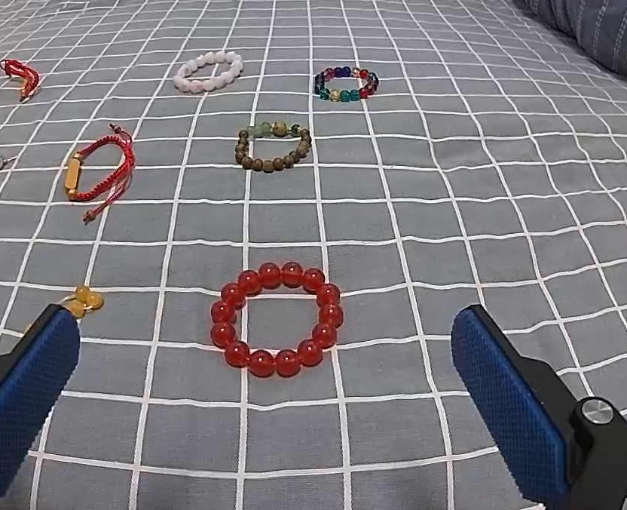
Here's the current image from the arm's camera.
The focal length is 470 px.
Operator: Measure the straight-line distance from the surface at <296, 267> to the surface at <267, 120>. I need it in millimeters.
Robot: About 159mm.
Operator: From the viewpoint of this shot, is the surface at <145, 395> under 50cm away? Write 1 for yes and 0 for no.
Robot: 1
